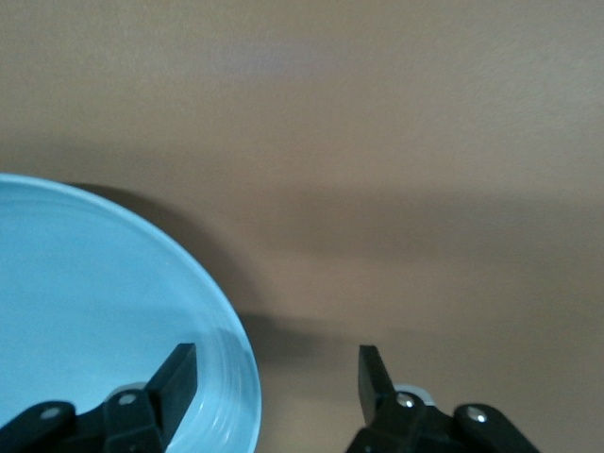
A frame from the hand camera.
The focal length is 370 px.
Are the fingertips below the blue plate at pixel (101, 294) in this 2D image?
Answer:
Yes.
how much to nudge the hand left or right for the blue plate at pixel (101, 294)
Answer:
86 mm left.
